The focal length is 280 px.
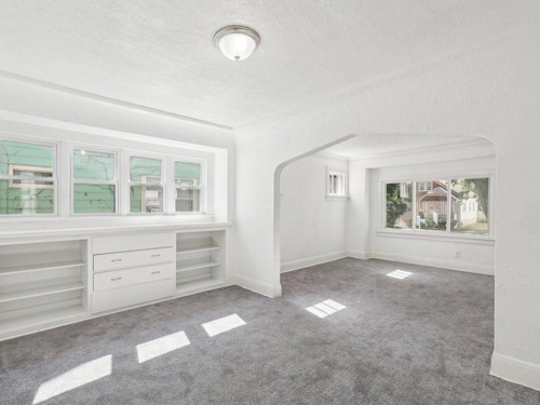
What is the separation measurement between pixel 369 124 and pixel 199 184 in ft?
10.3

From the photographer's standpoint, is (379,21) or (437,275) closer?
(379,21)

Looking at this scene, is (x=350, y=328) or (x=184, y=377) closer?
(x=184, y=377)

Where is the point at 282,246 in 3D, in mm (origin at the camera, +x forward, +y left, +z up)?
(5881, -239, -929)

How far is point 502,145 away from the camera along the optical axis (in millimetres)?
2359

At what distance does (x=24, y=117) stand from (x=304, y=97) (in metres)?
3.18

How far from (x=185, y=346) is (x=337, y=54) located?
3.02m

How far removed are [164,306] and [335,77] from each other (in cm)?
350

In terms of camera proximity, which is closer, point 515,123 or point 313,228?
point 515,123

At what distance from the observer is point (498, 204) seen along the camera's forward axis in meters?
2.37

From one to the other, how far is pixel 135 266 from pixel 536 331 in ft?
13.3

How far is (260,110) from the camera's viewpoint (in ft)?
12.6

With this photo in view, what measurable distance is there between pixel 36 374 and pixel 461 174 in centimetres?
746

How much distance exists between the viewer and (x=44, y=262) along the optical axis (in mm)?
3316

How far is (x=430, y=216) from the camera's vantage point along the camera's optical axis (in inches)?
269

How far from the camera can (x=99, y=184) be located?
397cm

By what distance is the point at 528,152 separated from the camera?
7.39ft

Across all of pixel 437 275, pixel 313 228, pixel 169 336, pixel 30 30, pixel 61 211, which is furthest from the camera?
pixel 313 228

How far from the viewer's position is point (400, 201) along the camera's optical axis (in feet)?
24.1

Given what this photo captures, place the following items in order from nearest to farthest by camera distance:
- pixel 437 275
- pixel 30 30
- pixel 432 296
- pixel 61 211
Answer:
pixel 30 30 < pixel 61 211 < pixel 432 296 < pixel 437 275

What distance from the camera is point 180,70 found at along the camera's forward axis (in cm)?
268

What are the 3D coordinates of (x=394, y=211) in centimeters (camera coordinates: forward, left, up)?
(741, -316, -23)

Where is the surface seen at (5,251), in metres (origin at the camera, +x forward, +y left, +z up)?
(3.08, 3.08, -0.57)
